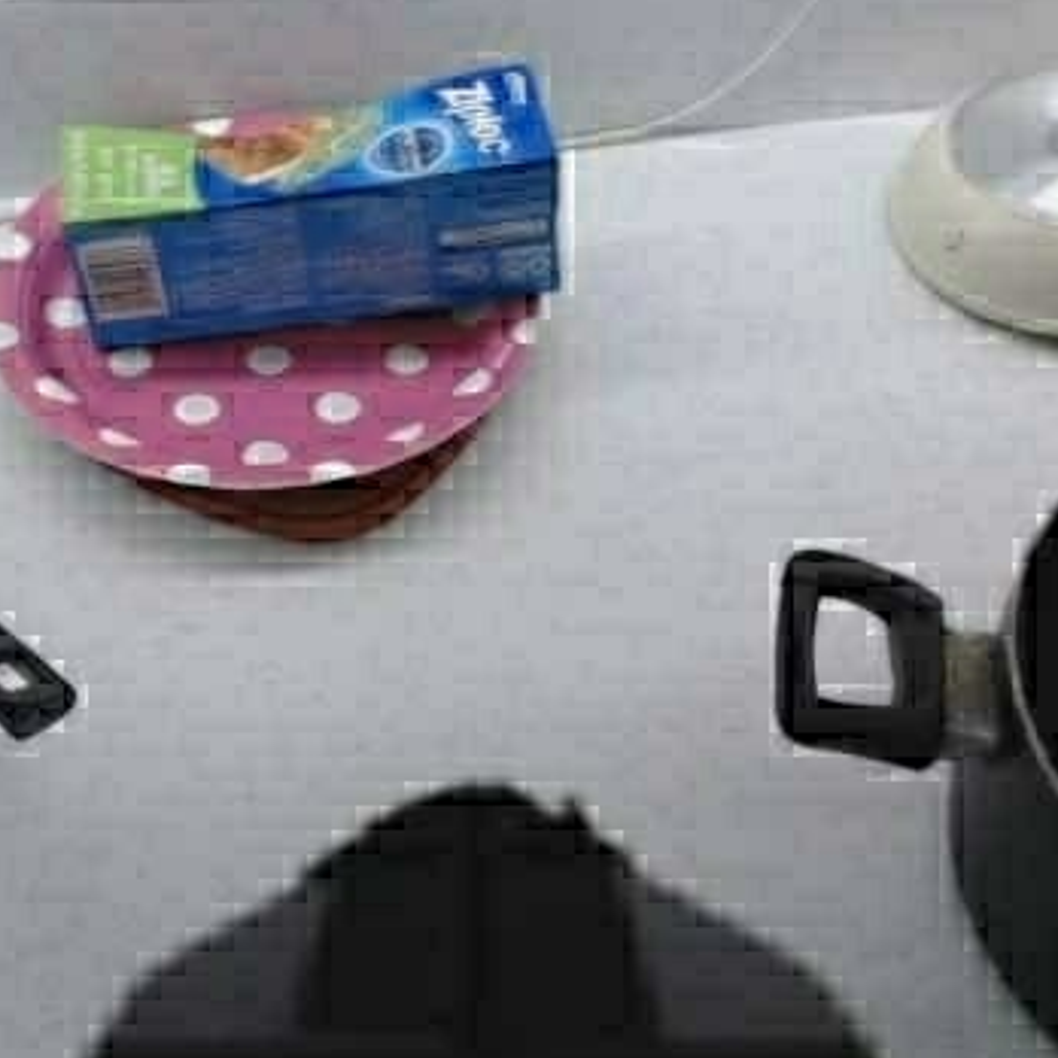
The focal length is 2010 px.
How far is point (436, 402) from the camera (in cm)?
72.2
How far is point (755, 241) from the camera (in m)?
0.808
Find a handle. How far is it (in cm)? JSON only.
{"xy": [904, 731], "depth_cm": 56.5}
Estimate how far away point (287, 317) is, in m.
0.740
